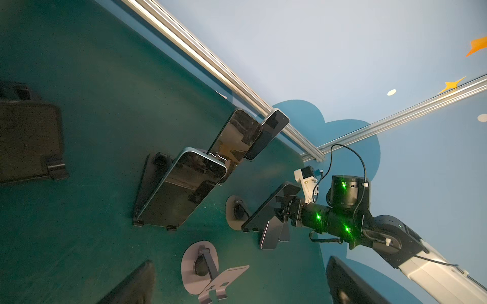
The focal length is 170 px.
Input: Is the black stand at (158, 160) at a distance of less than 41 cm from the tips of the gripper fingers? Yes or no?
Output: yes
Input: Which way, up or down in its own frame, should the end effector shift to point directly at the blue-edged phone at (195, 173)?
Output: down
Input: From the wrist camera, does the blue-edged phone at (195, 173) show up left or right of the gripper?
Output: left
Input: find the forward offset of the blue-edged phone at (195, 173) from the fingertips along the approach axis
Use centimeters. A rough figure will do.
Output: approx. 14 cm
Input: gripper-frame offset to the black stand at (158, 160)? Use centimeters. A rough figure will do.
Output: left by 15 cm, down by 4 cm and forward by 23 cm
